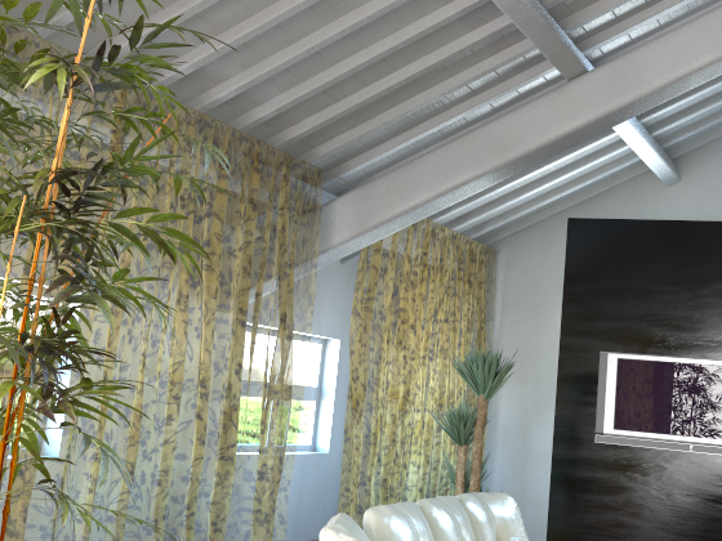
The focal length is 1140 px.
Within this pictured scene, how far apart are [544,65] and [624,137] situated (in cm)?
135

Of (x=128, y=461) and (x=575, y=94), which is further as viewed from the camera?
(x=128, y=461)

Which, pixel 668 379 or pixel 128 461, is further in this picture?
pixel 128 461

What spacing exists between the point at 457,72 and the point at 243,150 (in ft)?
12.1

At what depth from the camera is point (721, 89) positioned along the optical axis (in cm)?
874

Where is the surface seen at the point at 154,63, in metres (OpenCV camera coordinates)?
(-0.60, -0.60, 3.30)

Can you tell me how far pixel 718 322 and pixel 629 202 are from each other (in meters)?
2.29

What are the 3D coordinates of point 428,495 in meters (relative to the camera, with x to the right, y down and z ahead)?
(0.92, 3.01, 15.57)

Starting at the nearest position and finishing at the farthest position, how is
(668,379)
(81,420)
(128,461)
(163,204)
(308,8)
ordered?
1. (308,8)
2. (668,379)
3. (81,420)
4. (163,204)
5. (128,461)

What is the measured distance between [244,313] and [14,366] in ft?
34.7

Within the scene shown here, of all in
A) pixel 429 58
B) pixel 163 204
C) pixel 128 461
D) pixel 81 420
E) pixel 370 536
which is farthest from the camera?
pixel 128 461

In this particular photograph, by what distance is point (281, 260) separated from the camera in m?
15.7

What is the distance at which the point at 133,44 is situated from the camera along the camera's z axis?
3.25m

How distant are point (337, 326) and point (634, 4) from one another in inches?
154

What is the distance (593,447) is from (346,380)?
94.7 inches

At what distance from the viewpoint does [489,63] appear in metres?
6.89

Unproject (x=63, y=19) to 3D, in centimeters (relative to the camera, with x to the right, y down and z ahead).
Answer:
(-131, -111, 504)

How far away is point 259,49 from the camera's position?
5.94m

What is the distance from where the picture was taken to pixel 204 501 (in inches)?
411

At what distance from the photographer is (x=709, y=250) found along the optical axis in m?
7.98

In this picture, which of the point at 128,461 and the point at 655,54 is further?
the point at 128,461

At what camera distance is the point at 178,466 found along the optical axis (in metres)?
10.2

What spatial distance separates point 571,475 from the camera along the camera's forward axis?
26.9 feet
